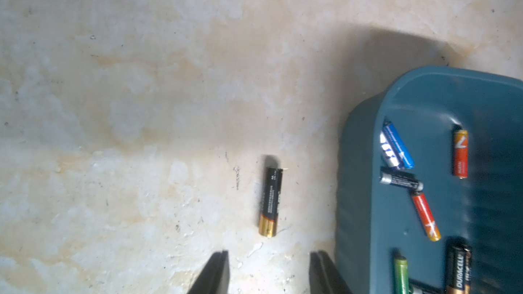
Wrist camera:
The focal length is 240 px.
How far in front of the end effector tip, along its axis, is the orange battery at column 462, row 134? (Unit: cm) 14.2cm
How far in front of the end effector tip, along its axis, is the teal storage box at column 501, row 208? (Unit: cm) 10.1cm
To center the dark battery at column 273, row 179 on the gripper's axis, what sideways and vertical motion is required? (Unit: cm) 0.1cm left; 3.1cm down
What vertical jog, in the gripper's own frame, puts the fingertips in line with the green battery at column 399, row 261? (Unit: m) 0.106m down
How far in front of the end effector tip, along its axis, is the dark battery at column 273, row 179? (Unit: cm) 8.7cm
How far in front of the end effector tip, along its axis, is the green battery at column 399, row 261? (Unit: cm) 7.6cm
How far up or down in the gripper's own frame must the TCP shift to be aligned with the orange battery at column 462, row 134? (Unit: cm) 2.5cm down
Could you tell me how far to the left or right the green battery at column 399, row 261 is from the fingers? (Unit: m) 0.108m right
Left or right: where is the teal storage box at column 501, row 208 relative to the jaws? Right
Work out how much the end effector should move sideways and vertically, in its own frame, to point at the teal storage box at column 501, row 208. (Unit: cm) 20.3cm right; 7.3cm down
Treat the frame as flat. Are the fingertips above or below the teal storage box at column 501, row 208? Below
